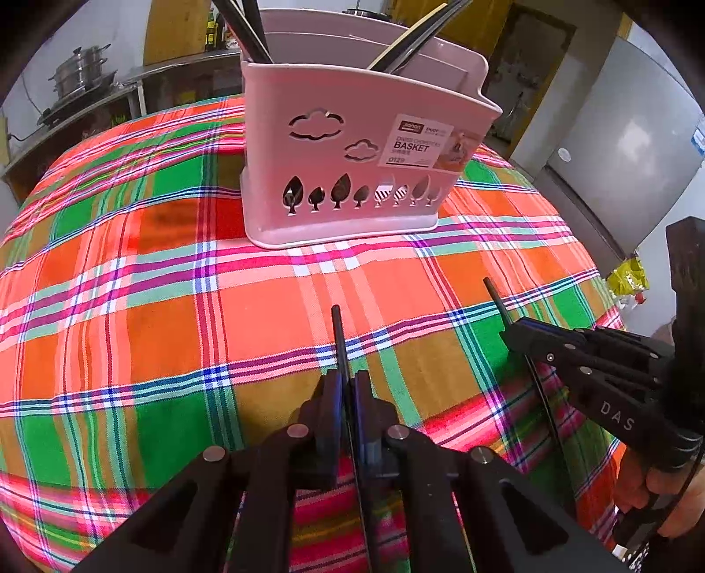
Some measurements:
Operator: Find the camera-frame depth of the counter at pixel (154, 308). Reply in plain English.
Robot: The camera is 12.0 centimeters from the counter at pixel (154, 308).
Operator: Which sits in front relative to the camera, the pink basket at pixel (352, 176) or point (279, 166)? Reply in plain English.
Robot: Going with point (279, 166).
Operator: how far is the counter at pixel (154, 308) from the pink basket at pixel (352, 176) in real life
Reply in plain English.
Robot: ~13.2 centimeters
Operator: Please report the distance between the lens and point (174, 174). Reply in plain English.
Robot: Close to 16.7 centimeters.
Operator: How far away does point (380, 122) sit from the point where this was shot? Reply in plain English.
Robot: Its depth is about 10.8 centimeters.
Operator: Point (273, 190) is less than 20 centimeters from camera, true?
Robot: Yes
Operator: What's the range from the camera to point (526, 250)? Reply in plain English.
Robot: I'd estimate 21.3 centimeters.
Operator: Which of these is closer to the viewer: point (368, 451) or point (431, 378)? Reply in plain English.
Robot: point (368, 451)
